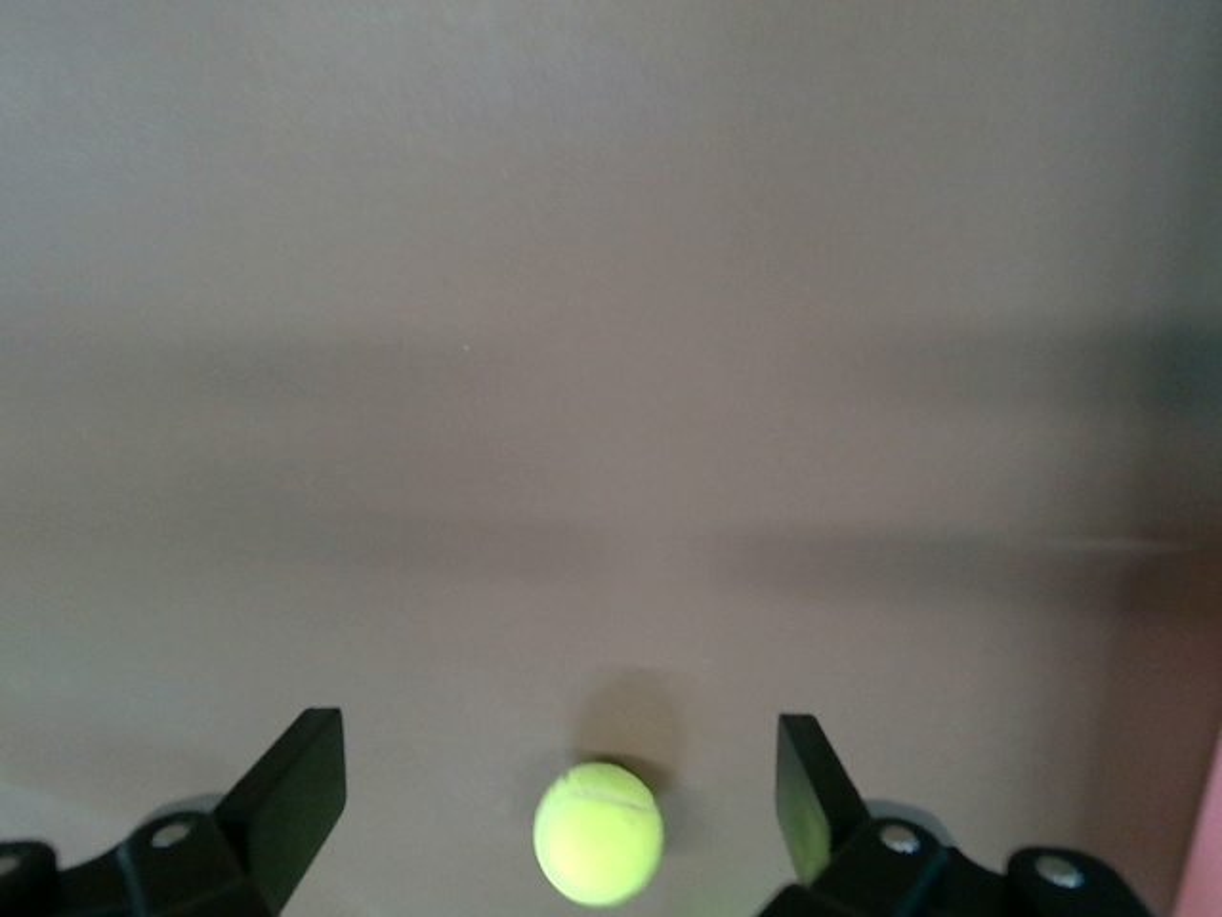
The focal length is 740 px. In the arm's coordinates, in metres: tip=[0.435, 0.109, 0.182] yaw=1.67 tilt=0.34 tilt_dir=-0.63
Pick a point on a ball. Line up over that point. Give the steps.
Ball: at (600, 835)
Where the gripper would land: (681, 446)
Offset right in the picture ≈ -0.031 m
Offset up in the picture ≈ -0.192 m
Picture right, in the arm's axes = (cos(yaw), sin(yaw)) = (cos(1.67), sin(1.67)) = (-0.099, 0.995)
Picture up, in the arm's axes = (-sin(yaw), cos(yaw)) = (-0.995, -0.099)
Move = offset right × picture right + offset up × picture up = -0.031 × (-0.099, 0.995) + (-0.192) × (-0.995, -0.099) = (0.194, -0.012) m
New position = tip + move = (0.435, 0.109) + (0.194, -0.012) = (0.629, 0.097) m
Length of the move = √(0.194² + (-0.012)²) = 0.194 m
Lined up already (within 0.02 m)? 0.194 ≥ 0.02, so no
